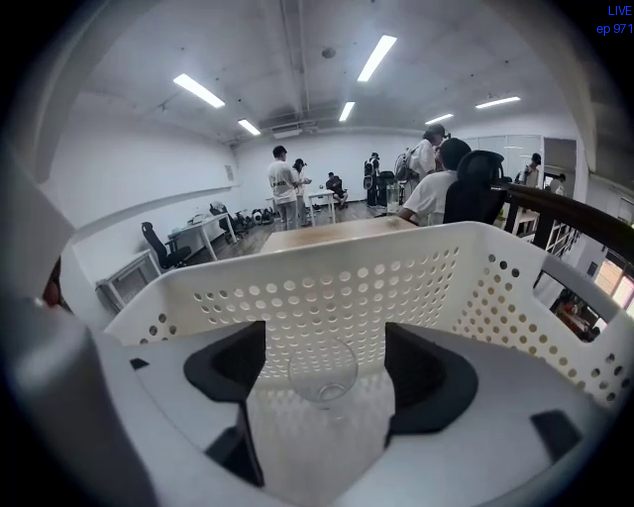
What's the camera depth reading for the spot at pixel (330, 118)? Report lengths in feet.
The spot at pixel (330, 118) lies at roughly 12.8 feet from the camera.

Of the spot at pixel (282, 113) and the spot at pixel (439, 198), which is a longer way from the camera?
As for the spot at pixel (282, 113) and the spot at pixel (439, 198), the farther away is the spot at pixel (282, 113).

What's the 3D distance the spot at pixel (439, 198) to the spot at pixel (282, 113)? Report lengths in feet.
In the real scene, the spot at pixel (439, 198) and the spot at pixel (282, 113) are separated by 17.0 feet, point to point.

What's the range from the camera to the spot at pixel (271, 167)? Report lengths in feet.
Relative to the camera, the spot at pixel (271, 167) sits at a depth of 6.6 feet.

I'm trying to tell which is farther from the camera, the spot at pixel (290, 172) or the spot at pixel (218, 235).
In terms of distance to the camera, between the spot at pixel (290, 172) and the spot at pixel (218, 235) the larger belongs to the spot at pixel (218, 235).

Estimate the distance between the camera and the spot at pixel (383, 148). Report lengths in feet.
The spot at pixel (383, 148) appears at a camera distance of 15.5 feet.

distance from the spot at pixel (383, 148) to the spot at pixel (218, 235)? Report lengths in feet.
The spot at pixel (383, 148) and the spot at pixel (218, 235) sit about 21.2 feet from each other.

